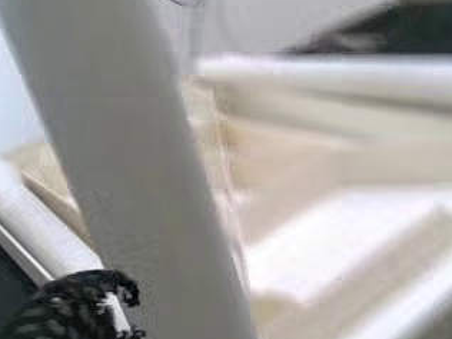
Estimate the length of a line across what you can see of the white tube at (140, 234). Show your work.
Real size ≈ 3.0 cm
Edge pixels: (101, 249), (213, 207)
Size in pixels = √((213 - 101)² + (249 - 207)²) = 120 px
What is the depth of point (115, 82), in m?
0.128
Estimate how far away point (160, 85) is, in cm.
13.4
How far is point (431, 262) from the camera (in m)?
0.253
